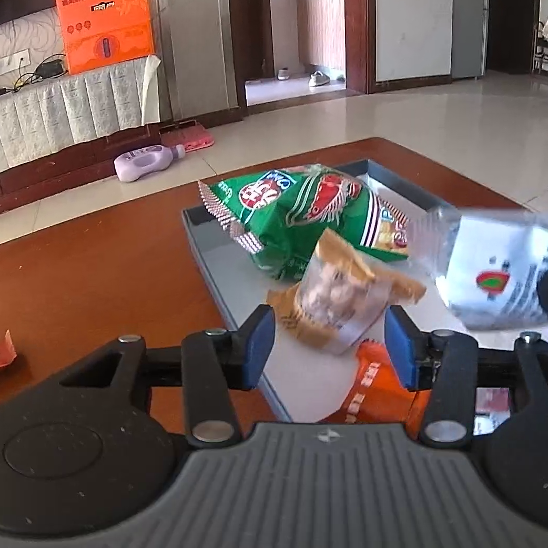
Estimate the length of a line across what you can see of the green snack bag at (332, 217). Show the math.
True span ≈ 11.1 cm
Edge pixels: (226, 233), (398, 208)
Span in the image = √((398 - 226)² + (233 - 208)²) = 174 px
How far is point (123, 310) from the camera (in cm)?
24.0
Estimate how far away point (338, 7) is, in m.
2.72
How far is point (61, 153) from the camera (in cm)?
139.9
